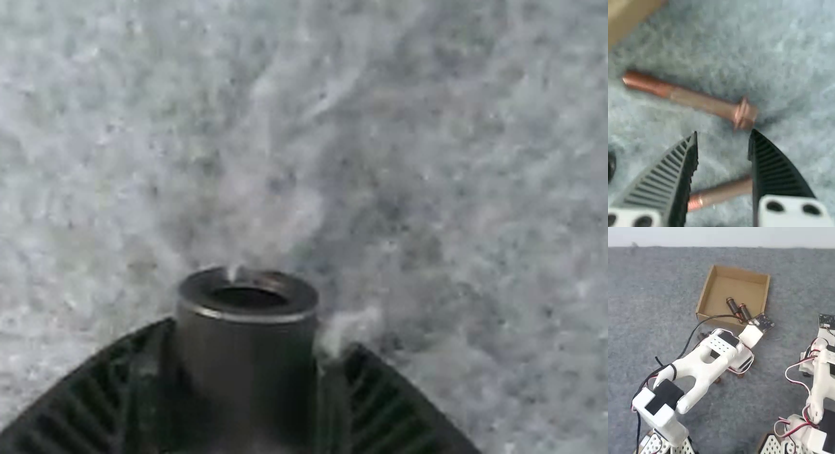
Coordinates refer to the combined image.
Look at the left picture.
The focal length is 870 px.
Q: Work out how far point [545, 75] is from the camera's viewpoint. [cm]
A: approximately 12.6 centimetres
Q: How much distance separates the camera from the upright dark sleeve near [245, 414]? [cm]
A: approximately 11.4 centimetres
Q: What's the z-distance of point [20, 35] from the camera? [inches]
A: approximately 4.9 inches
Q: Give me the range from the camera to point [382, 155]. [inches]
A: approximately 5.1 inches
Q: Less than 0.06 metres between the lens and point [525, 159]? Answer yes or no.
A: no
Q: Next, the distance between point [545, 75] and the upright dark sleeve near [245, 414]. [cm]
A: approximately 6.4 centimetres
